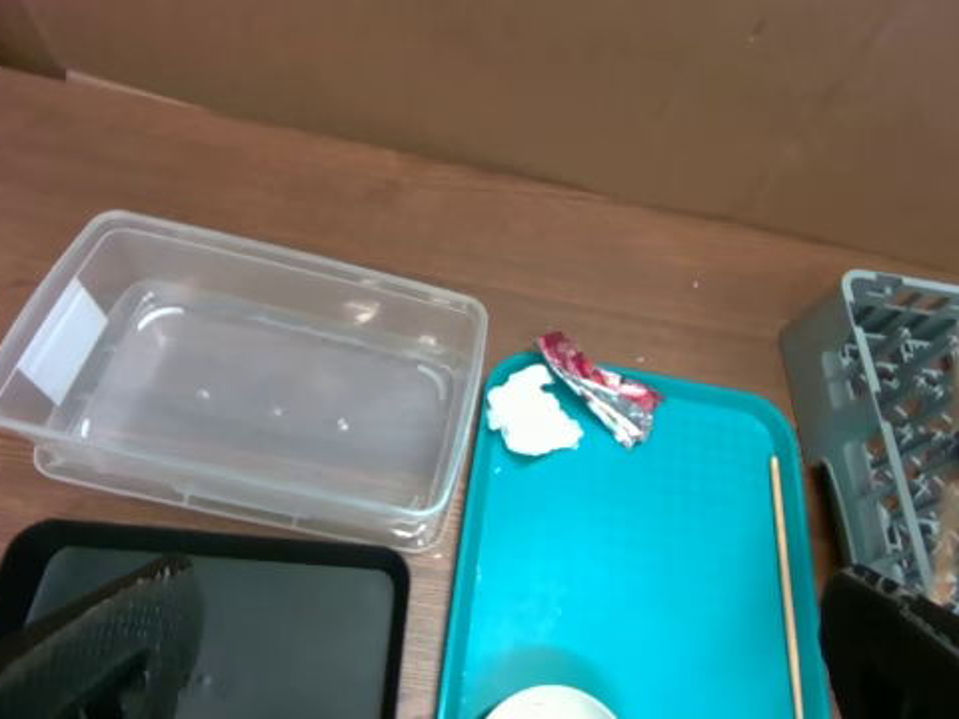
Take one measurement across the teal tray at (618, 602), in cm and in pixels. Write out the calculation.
True size: about 30.8 cm
Edges: (462, 544), (808, 544)
Size in the image = 808 - 462 = 346 px
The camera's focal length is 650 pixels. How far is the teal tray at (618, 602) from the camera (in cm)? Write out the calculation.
Distance from the camera = focal length * true size / size in the image = 650 * 30.8 / 346 = 57.9 cm
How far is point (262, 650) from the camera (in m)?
0.461
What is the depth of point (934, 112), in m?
0.623
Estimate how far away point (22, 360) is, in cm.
44.0
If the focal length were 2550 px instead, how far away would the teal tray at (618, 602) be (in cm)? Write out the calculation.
Distance from the camera = focal length * true size / size in the image = 2550 * 30.8 / 346 = 227.0 cm
